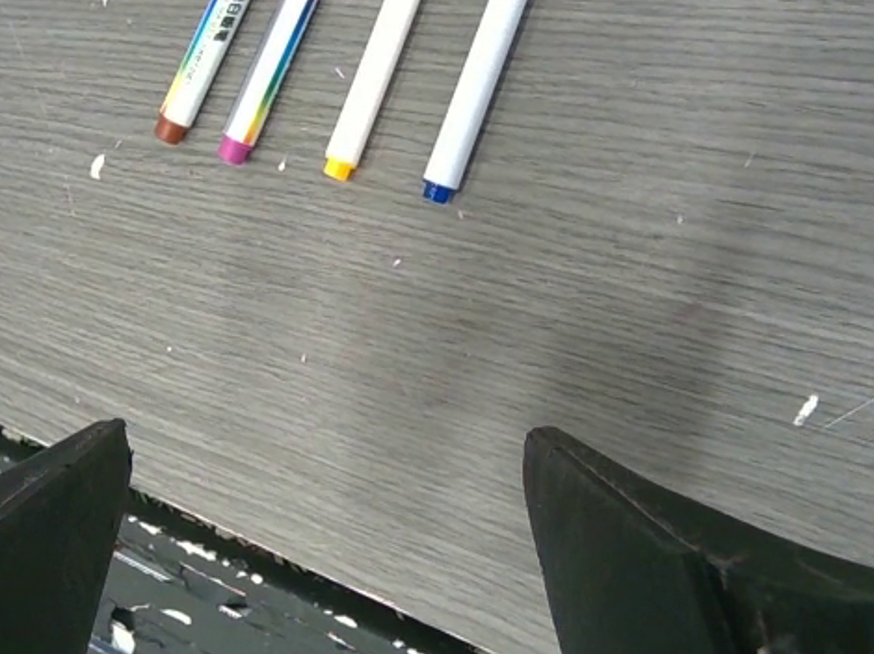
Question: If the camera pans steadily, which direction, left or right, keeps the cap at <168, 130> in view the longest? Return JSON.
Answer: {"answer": "left"}

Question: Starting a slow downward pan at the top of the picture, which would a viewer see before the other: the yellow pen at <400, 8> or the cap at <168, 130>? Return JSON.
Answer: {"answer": "the yellow pen"}

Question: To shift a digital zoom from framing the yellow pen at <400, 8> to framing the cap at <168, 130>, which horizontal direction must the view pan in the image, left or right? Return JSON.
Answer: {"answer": "left"}

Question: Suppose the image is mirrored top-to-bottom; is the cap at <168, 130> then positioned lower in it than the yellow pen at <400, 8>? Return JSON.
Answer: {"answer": "no"}

